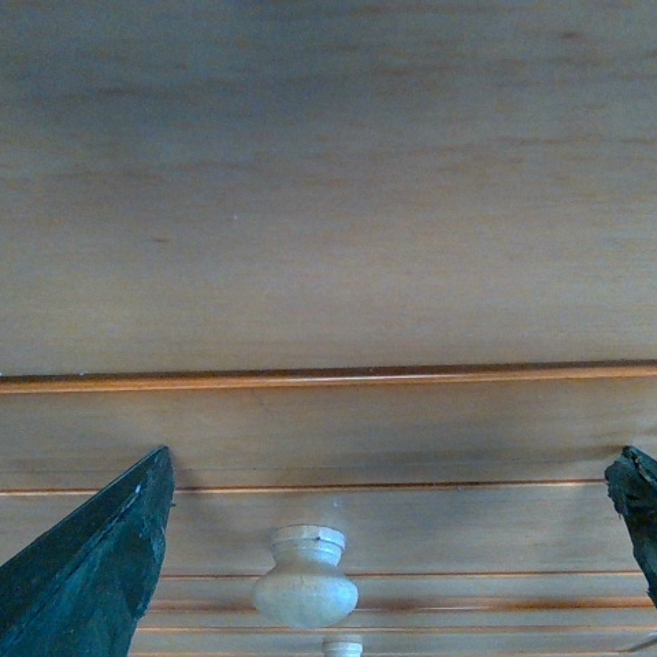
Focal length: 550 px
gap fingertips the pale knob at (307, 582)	0.043m
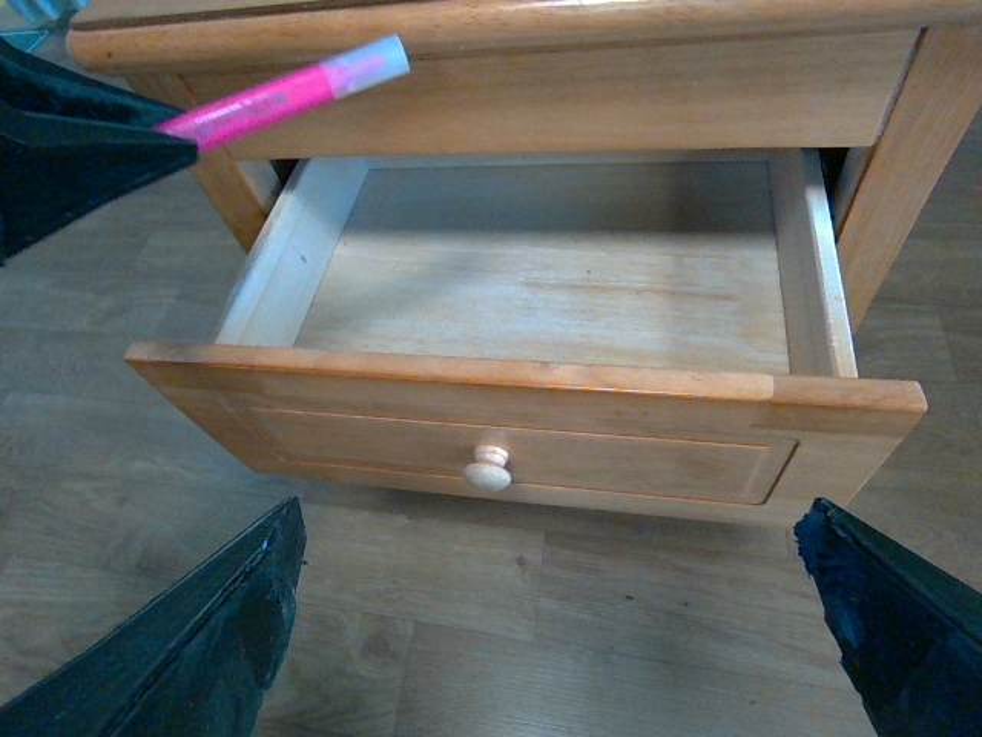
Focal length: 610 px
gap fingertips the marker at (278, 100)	0.188m
